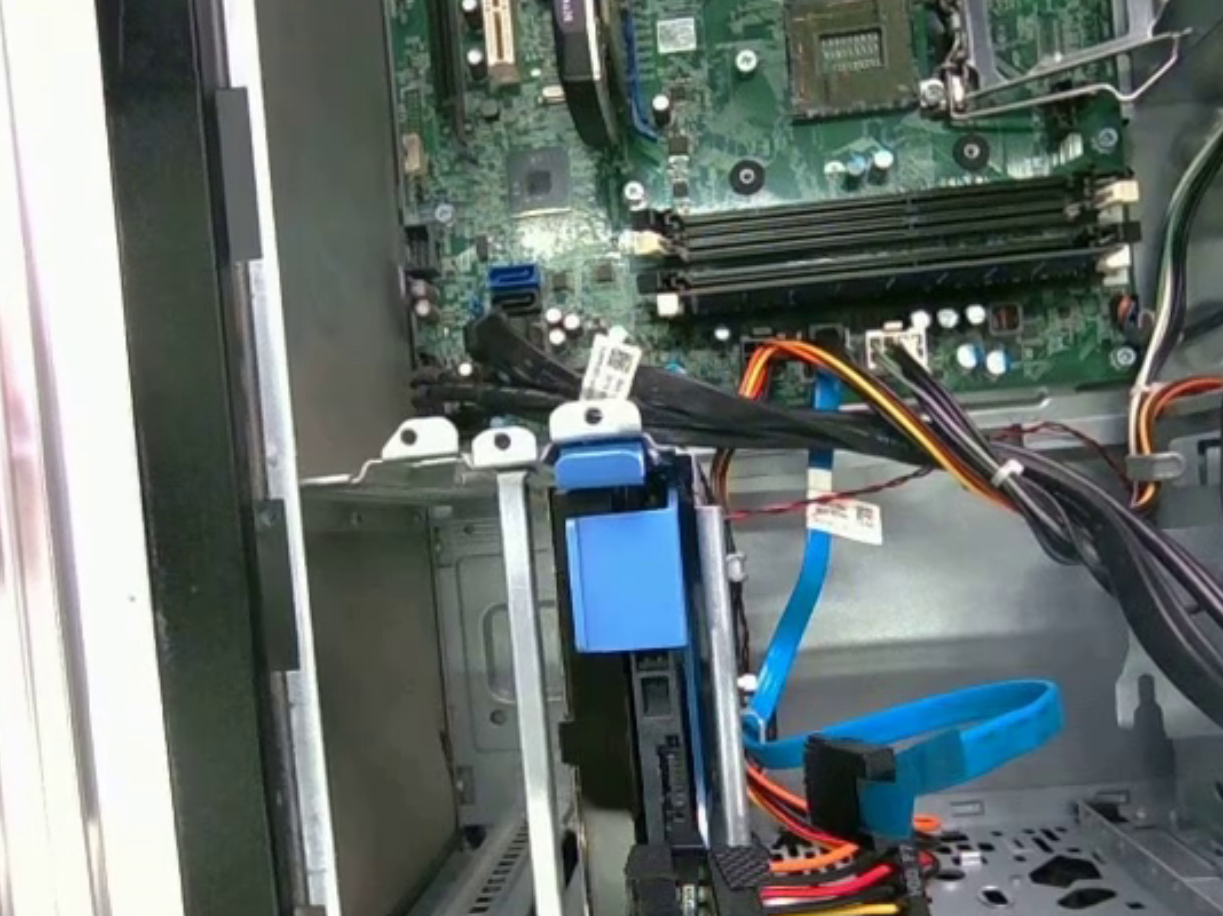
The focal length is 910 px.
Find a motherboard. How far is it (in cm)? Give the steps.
Position in the image: (708, 168)
Endpoints: (401, 185), (1134, 185)
Size in pixels = 1134 - 401 = 733 px
Actual size ≈ 24.1 cm
Distance from the camera = focal length * actual size / size in pixels = 910 * 24.1 / 733 = 29.9 cm
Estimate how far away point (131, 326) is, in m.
0.163
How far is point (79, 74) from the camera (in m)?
0.348
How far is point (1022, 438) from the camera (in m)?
0.311
